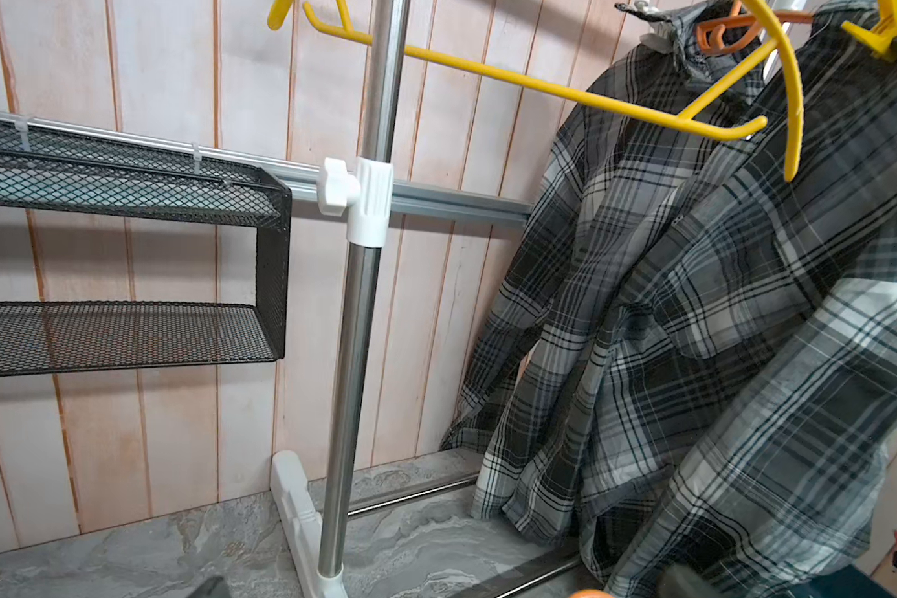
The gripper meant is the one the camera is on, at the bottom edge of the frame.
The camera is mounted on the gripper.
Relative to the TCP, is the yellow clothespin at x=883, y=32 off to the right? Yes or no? yes
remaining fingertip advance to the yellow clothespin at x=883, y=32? 0.252 m
